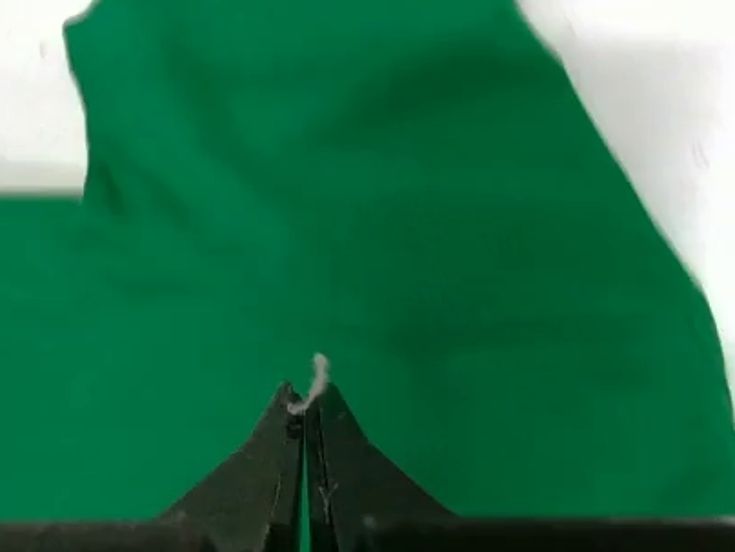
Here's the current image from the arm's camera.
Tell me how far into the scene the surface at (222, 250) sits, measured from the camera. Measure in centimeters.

That's 25.1 cm.

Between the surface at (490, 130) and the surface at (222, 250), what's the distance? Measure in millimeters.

The distance is about 100 mm.

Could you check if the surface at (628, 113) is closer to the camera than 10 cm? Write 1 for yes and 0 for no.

0

